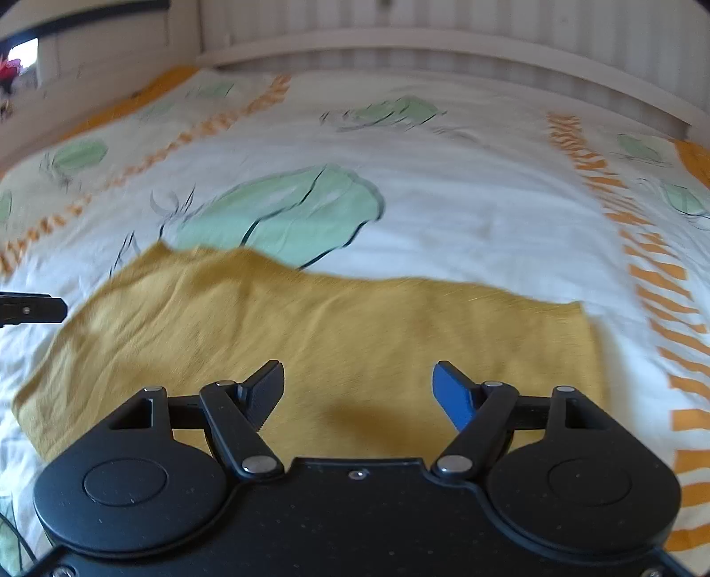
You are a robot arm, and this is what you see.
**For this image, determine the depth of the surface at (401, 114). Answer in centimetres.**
65.7 cm.

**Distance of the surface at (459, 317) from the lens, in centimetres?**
20.7 cm.

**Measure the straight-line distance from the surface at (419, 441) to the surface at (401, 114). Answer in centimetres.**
69.3 cm.

